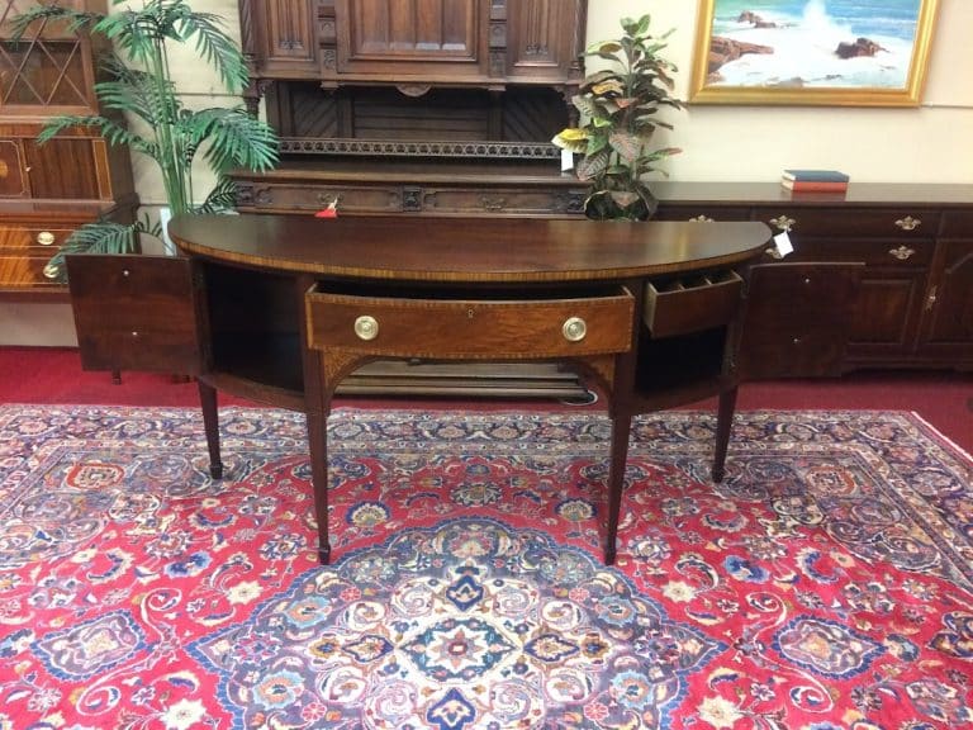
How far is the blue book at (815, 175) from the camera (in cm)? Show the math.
Edges: (782, 175), (849, 176)
Actual size ≈ 30.2 cm
Size in the image = √((849 - 782)² + (176 - 175)²) = 67 px
Focal length ≈ 780 px
Depth = focal length × actual size / size in the image = 780 × 30.2 / 67 = 351.6 cm
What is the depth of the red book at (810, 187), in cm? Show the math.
Edges: (782, 186), (847, 188)
Actual size ≈ 29.1 cm
Size in the image = √((847 - 782)² + (188 - 186)²) = 65 px
Depth = focal length × actual size / size in the image = 780 × 29.1 / 65 = 349.2 cm
